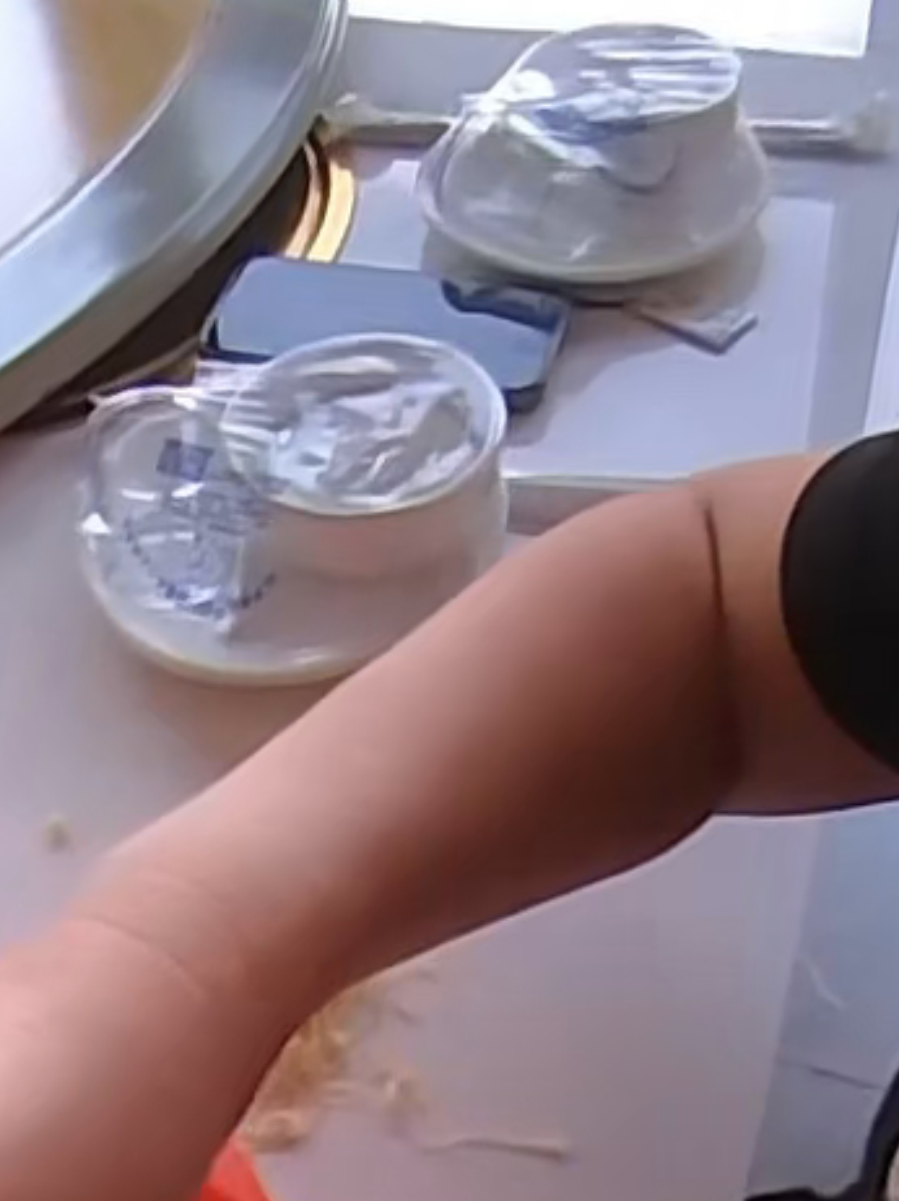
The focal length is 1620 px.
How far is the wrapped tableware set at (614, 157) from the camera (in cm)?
72.3
